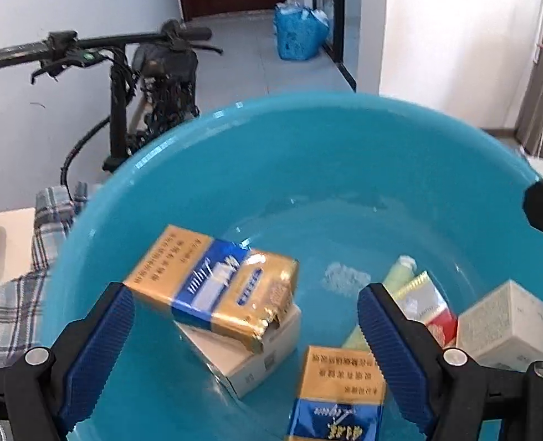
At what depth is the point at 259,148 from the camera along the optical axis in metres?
0.279

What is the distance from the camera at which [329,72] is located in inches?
85.98

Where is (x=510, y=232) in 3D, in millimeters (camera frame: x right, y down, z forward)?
(187, 13, 219)

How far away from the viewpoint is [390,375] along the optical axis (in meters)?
0.087

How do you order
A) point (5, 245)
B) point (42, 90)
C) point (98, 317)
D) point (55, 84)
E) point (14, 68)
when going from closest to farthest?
point (98, 317)
point (5, 245)
point (14, 68)
point (42, 90)
point (55, 84)

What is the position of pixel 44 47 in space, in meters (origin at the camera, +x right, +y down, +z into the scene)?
(-0.357, -0.269, 0.398)

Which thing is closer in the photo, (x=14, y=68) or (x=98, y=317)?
(x=98, y=317)

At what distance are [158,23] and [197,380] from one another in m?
2.870

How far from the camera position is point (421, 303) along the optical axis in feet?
0.684

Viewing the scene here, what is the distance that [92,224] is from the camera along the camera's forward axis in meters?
0.191

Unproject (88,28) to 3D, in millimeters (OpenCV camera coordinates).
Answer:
(-795, -838, 1166)

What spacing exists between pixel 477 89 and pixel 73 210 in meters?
1.795

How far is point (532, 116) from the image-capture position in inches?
52.75

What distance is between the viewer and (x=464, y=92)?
1424 mm

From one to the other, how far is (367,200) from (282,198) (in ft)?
0.255

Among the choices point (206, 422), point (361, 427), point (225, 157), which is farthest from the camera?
point (225, 157)

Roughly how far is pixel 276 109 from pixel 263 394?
0.719 feet

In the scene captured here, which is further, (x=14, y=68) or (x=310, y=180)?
(x=14, y=68)

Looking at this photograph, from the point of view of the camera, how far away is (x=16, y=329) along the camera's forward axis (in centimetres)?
23.2

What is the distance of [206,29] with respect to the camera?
27.00 inches

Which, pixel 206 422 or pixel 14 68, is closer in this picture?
pixel 206 422

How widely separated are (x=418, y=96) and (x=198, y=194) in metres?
1.508

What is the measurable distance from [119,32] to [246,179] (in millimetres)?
1773
